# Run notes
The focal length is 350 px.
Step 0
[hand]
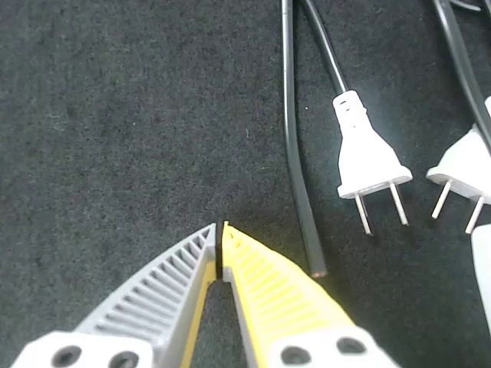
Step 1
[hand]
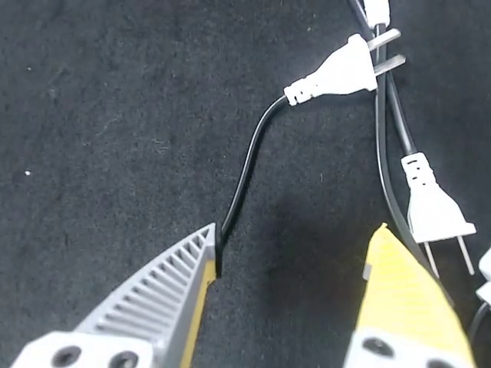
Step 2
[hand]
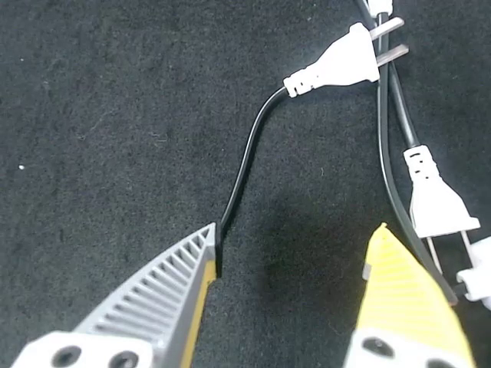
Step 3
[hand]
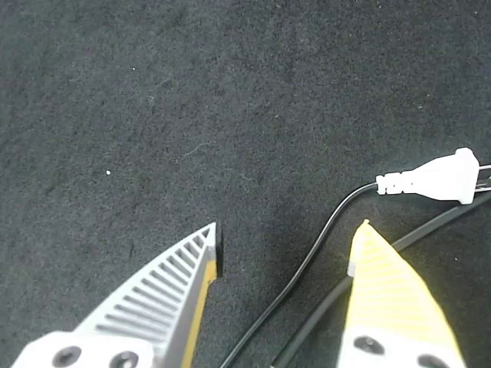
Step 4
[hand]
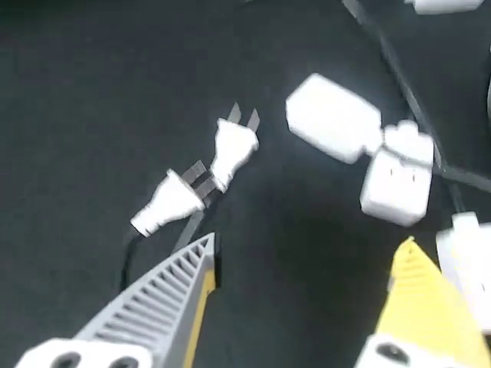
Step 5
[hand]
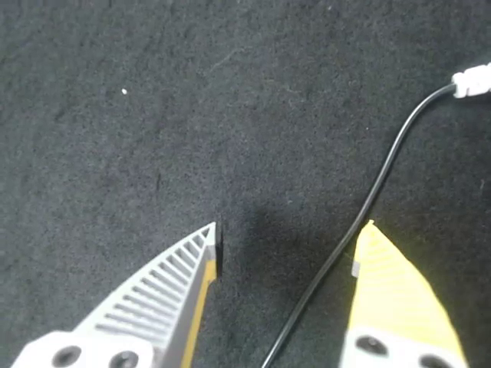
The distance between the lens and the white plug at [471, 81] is 126 millimeters.
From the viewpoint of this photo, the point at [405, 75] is 134 millimeters away.
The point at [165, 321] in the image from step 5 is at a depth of 81 millimeters.
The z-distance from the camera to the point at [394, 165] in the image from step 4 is 192 millimeters.
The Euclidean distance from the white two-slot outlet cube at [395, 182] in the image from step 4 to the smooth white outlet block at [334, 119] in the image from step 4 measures 48 millimeters.
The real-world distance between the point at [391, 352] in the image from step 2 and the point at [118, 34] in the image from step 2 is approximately 175 millimeters.
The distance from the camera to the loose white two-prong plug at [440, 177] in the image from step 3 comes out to 153 millimeters.
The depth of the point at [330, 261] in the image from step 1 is 156 millimeters.
